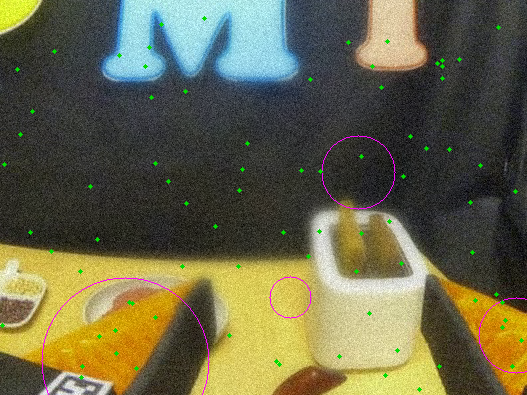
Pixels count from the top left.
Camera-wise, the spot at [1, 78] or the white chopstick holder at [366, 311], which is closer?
the white chopstick holder at [366, 311]

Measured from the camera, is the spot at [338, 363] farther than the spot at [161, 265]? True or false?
false

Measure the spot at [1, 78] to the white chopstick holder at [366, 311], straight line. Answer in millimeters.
744 mm

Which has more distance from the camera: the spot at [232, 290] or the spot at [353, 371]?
the spot at [232, 290]

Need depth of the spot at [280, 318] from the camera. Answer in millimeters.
597 mm

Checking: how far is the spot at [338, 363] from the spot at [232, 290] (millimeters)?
241 mm

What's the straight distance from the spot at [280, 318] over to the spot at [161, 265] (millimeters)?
247 mm

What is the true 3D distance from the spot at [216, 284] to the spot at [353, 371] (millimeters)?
282 mm

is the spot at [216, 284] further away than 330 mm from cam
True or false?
true

